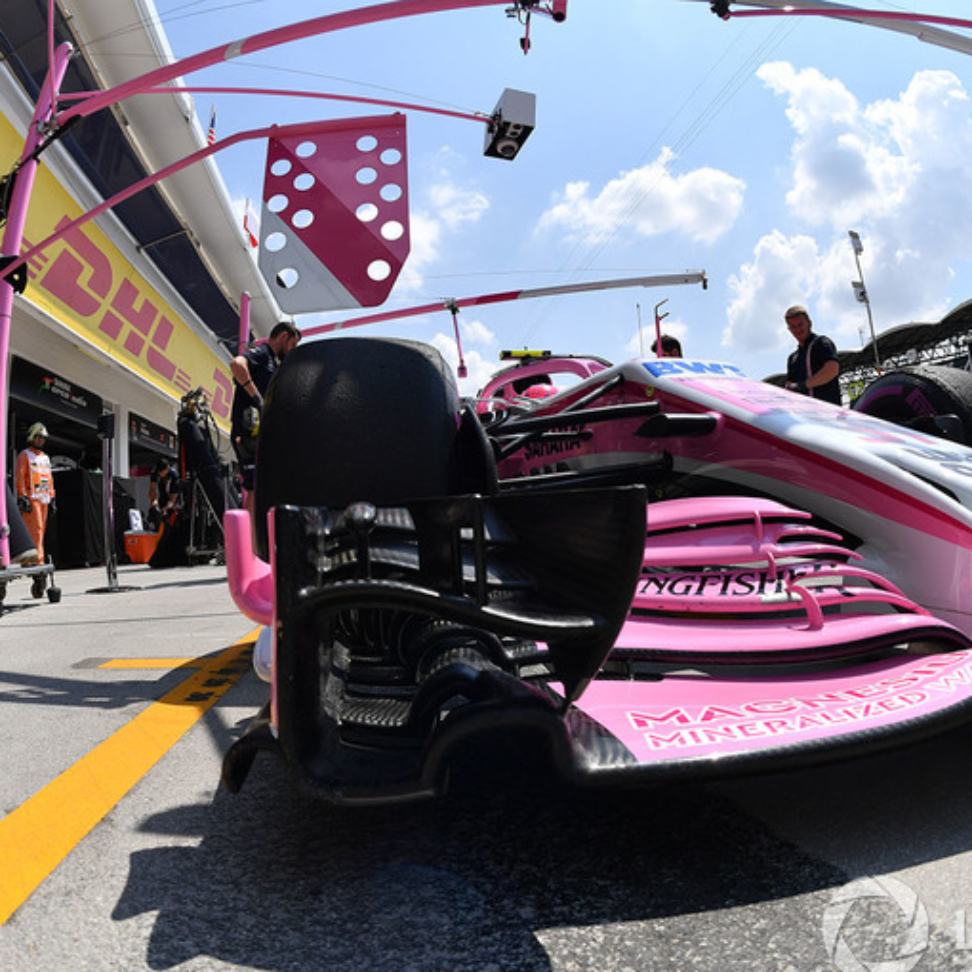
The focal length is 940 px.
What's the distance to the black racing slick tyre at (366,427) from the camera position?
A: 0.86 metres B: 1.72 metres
B
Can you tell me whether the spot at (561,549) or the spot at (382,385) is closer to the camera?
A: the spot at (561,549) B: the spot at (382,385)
A
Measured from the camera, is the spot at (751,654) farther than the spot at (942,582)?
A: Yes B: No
B
